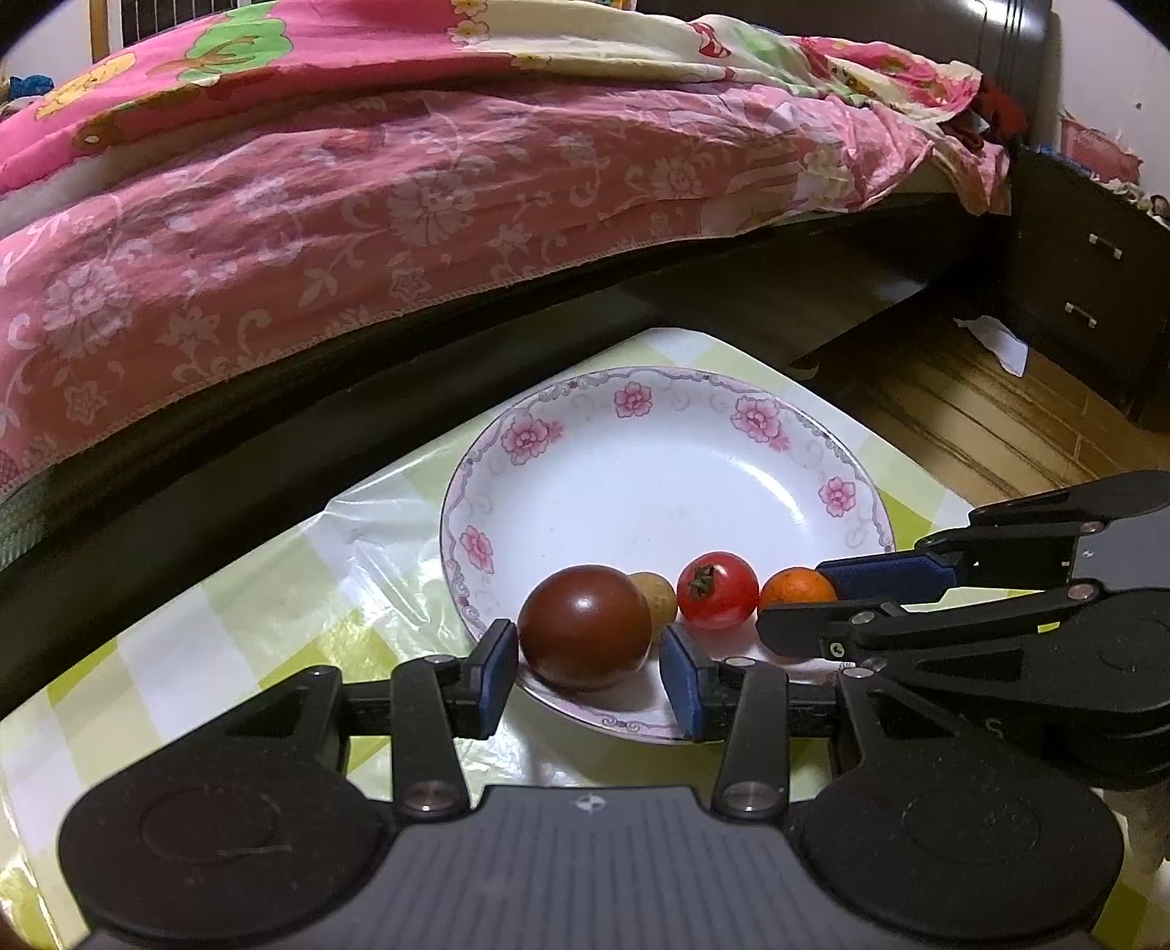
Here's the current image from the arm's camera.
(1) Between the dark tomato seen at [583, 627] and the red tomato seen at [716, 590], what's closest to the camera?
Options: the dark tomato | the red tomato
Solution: the dark tomato
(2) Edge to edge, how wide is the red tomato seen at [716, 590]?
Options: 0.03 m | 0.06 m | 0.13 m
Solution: 0.03 m
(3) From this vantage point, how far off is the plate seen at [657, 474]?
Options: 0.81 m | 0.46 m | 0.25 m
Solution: 0.25 m
